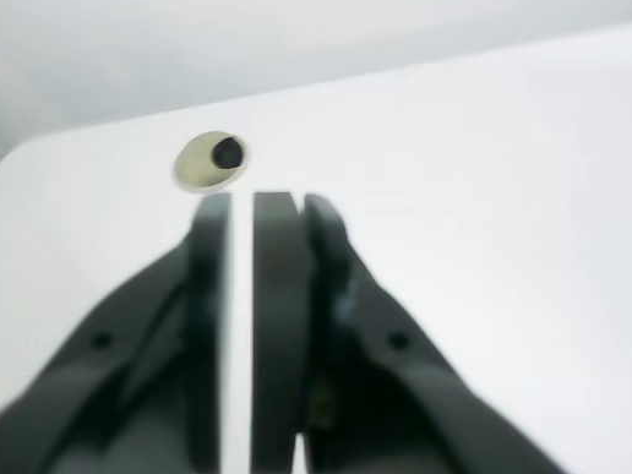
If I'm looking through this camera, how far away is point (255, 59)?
Its depth is about 59.0 cm.
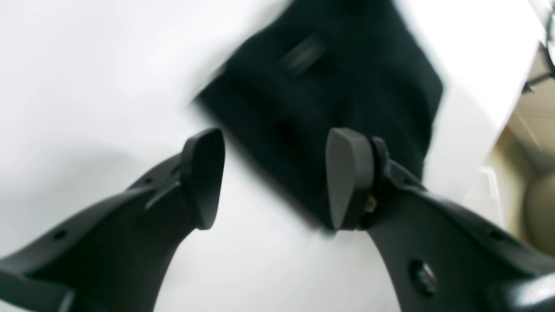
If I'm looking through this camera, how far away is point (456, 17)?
Its depth is about 39.9 cm.
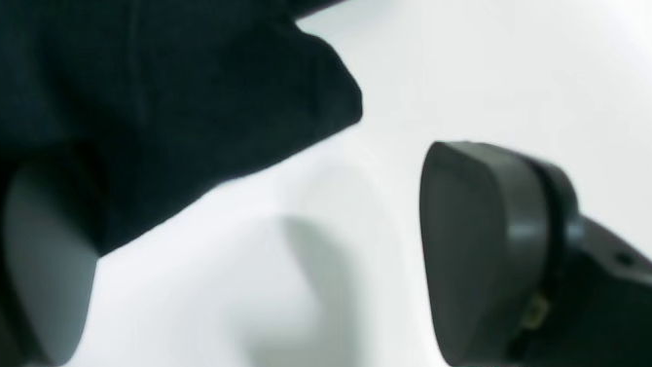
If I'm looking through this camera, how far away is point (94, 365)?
Its depth is about 11.6 cm.
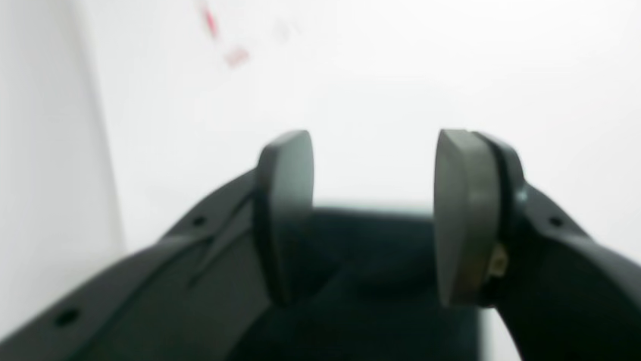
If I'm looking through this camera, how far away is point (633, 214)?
Its depth is about 16.6 cm.
